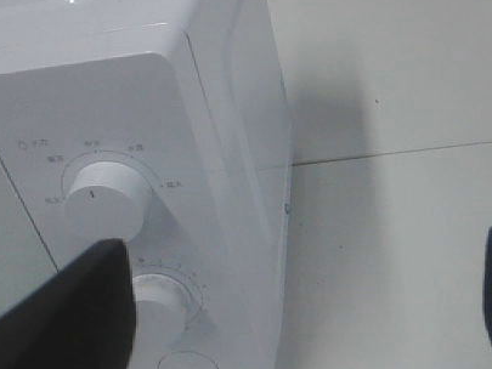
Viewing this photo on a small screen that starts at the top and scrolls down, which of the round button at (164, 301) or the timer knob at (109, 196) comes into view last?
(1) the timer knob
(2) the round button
(2)
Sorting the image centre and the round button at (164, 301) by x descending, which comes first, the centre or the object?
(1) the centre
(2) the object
(1)
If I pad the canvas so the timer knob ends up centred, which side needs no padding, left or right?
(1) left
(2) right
(2)
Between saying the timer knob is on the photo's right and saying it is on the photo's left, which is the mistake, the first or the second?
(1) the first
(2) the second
(1)
